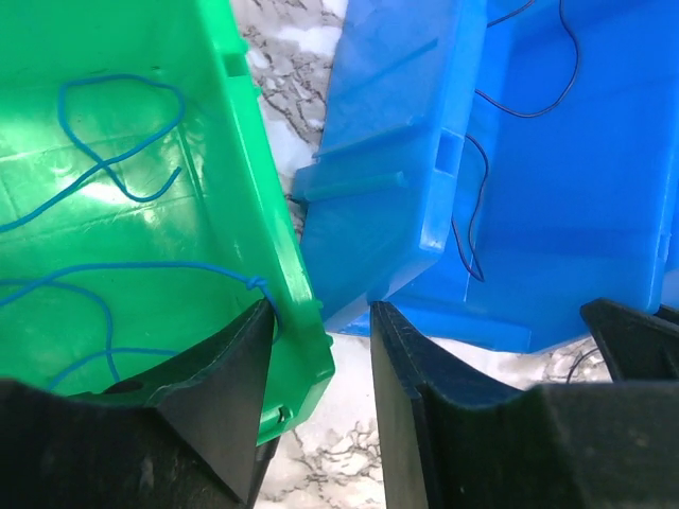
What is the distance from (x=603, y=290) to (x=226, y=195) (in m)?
0.193

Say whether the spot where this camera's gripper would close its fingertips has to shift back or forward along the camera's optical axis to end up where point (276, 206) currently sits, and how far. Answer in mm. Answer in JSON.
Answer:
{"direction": "back", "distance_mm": 21}

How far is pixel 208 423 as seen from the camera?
0.229ft

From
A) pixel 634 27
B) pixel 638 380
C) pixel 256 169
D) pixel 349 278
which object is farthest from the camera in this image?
pixel 634 27

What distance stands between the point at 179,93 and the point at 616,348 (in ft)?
0.751

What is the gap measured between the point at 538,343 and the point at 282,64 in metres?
0.207

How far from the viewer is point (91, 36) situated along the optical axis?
0.144m

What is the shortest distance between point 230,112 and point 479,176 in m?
0.203

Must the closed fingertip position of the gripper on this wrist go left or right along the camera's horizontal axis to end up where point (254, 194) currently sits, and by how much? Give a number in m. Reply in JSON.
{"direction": "left", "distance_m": 0.020}

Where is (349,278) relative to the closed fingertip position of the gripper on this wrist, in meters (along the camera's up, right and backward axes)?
(0.012, 0.009, -0.007)

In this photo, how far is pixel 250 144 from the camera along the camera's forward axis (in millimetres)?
125

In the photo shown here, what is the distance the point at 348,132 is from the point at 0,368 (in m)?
0.173

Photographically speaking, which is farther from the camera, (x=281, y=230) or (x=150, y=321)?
(x=150, y=321)

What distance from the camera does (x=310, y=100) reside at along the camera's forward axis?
221 mm

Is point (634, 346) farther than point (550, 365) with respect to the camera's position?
No

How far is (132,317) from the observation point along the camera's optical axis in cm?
18.4

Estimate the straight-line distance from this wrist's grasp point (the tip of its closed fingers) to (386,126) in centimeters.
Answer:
7.3

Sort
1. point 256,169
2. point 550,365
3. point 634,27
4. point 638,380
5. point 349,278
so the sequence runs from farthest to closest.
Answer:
point 550,365, point 634,27, point 638,380, point 349,278, point 256,169

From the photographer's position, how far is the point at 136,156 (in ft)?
0.592

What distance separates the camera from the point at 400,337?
0.341ft

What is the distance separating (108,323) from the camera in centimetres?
17.9

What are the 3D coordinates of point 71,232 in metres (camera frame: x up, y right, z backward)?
(0.011, -0.113, -0.171)

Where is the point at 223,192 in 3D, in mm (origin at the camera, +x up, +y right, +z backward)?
(28, -49, -172)

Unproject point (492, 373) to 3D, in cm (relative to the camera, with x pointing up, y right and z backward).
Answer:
(-8.5, 11.1, -30.6)

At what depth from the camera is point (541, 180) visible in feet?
0.841

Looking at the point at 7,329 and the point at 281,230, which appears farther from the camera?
the point at 7,329

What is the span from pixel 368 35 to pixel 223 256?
0.123 metres
